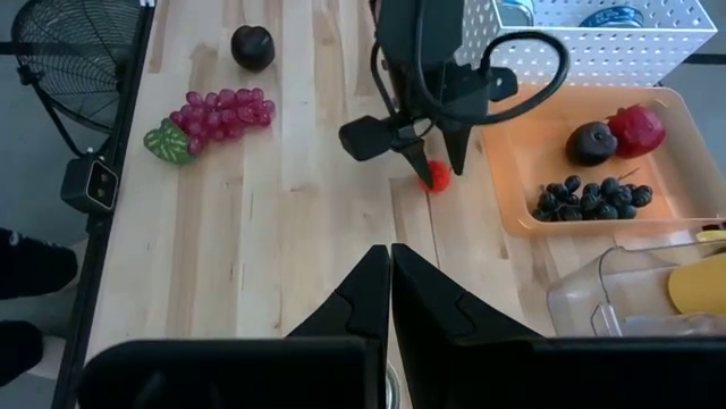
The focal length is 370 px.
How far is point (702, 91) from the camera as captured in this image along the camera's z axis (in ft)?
5.998

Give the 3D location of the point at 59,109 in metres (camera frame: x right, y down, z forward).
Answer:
(-0.962, -0.298, 1.170)

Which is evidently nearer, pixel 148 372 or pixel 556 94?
pixel 148 372

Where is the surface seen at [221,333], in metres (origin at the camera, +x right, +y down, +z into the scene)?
(-0.141, 0.132, 0.374)

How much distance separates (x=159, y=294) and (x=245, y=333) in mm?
100

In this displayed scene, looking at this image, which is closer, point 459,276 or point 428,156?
point 459,276

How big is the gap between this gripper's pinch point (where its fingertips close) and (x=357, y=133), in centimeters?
26.1

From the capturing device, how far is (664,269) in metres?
0.445

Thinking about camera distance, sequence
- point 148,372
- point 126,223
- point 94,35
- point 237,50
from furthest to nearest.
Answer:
point 94,35
point 237,50
point 126,223
point 148,372

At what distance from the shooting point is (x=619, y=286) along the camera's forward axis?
432 millimetres

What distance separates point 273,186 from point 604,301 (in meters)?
0.357

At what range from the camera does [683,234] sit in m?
0.469

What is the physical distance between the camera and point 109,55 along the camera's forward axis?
104.8cm

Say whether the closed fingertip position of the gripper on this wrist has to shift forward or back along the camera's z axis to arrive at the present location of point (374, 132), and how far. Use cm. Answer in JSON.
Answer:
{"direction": "forward", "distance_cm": 24.5}

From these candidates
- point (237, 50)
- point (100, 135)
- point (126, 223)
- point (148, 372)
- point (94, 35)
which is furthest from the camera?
point (100, 135)

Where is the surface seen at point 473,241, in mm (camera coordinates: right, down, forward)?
(134, 45, 440)

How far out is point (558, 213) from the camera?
0.429 m

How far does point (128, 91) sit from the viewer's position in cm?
48.2

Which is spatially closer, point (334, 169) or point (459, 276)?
point (459, 276)

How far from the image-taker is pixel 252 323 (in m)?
0.381

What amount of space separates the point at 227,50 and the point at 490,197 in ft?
1.362

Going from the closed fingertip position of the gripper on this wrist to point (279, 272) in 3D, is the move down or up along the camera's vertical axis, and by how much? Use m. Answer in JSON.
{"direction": "down", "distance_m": 0.057}

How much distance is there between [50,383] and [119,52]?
0.955 meters

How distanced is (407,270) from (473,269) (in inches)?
14.32

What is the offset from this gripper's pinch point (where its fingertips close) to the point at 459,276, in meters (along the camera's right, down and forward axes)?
(0.102, 0.065, 0.312)

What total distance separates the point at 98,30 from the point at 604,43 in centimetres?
116.4

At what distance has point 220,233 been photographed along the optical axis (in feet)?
1.366
